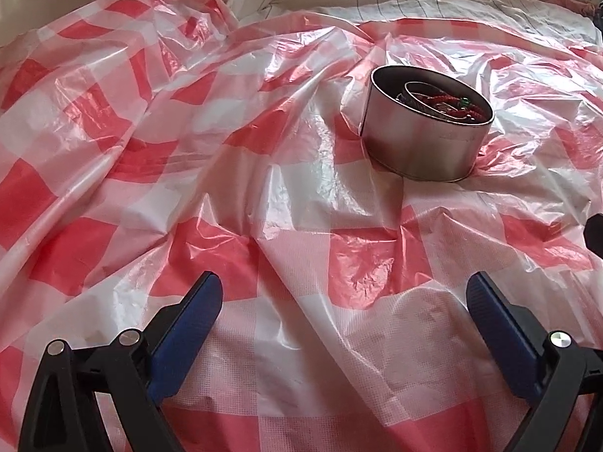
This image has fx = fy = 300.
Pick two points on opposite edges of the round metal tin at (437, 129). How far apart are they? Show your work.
True size ~ 8.8 cm
Endpoints: (364, 106), (482, 144)
Size in the image = sqrt((482 - 364)**2 + (144 - 106)**2) = 124 px
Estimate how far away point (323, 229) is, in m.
0.16
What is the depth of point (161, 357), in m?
0.06
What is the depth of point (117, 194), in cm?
16.9
